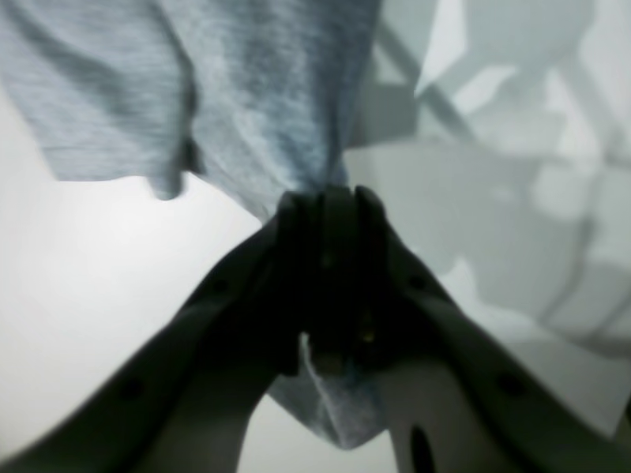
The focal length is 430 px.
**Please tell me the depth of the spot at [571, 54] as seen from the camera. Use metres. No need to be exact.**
0.18 m

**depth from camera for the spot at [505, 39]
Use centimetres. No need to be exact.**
18 cm

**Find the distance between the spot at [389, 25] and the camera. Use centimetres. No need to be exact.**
19 cm

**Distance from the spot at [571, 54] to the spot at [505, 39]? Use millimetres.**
29 mm

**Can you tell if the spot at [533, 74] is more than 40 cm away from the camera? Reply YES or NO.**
NO

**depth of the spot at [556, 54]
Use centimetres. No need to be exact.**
18 cm

